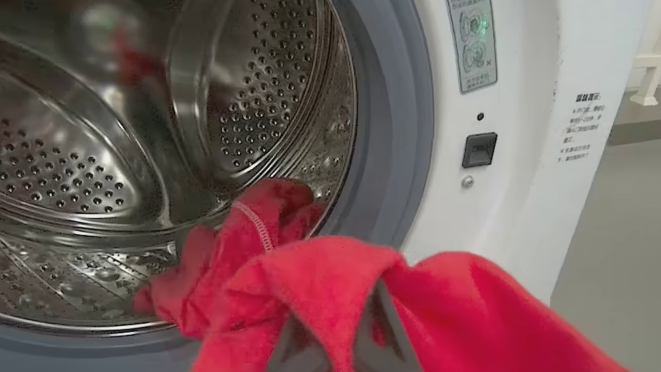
If I'm looking through this camera, how far away is the washing machine at (48, 112)? Use a full sentence.
Answer:
The distance from the camera to the washing machine at (48, 112) is 477 mm.
If I'm looking through this camera, how far away is the surface at (644, 339)? Use a full sentence.
Answer:
The distance from the camera to the surface at (644, 339) is 727 mm.
If I'm looking through this camera, how far away is the surface at (573, 130)? Use a full sentence.
Answer:
The distance from the camera to the surface at (573, 130) is 281 mm.
If I'm looking through this camera, how far away is the surface at (79, 88)? Use a full sentence.
Answer:
The distance from the camera to the surface at (79, 88) is 483 mm.
If I'm looking through this camera, how far away is the surface at (574, 206)? Use a full sentence.
Answer:
The distance from the camera to the surface at (574, 206) is 318 mm.
If I'm looking through this camera, how far away is the surface at (584, 21)? Use a full sentence.
Answer:
The distance from the camera to the surface at (584, 21) is 243 mm.
